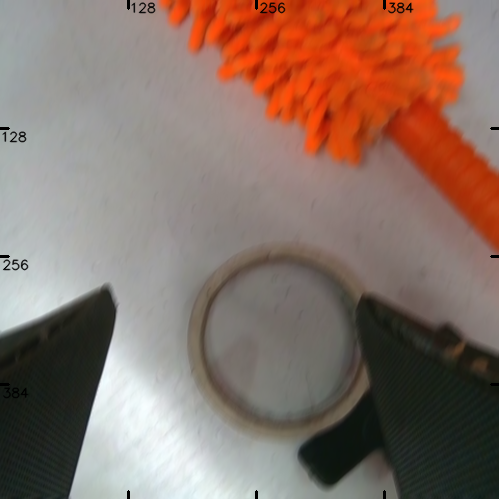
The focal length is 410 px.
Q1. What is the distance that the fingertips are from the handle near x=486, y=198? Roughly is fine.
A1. 0.13 m

